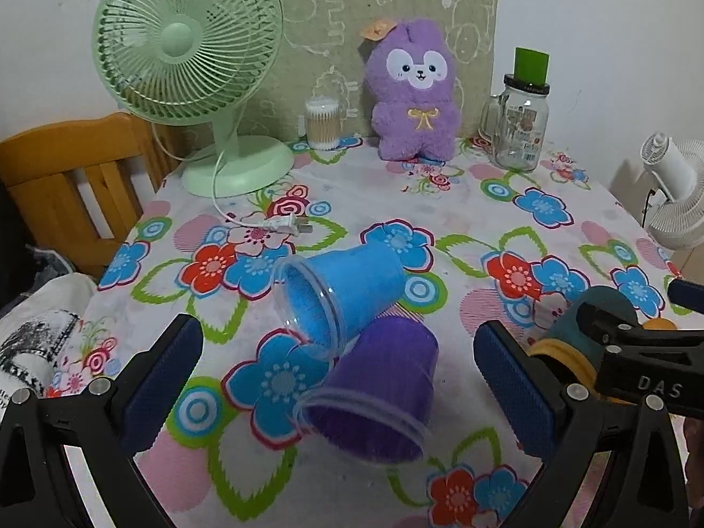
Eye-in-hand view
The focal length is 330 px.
Question: With only a small cloth at hand, which would be harder to cover completely, the purple plush @ (x=411, y=67) or the cotton-swab jar @ (x=322, y=110)?
Answer: the purple plush

Question: Reading the picture upward from its lower edge, which comes last, the green fan @ (x=189, y=22) or the blue cup @ (x=331, y=295)?
Answer: the green fan

Question: With one ping from a sonar on the camera, would it pick up the echo off the green fan @ (x=189, y=22) before the one off the cotton-swab jar @ (x=322, y=110)?
Answer: yes

Question: Scanning the photo from the right edge inward, does the green fan @ (x=189, y=22) show up later than the purple plush @ (x=411, y=67)?
Answer: yes

Question: If this photo were mirrored horizontally, which would appear on the left, the green fan @ (x=189, y=22) or the blue cup @ (x=331, y=295)?
Answer: the blue cup

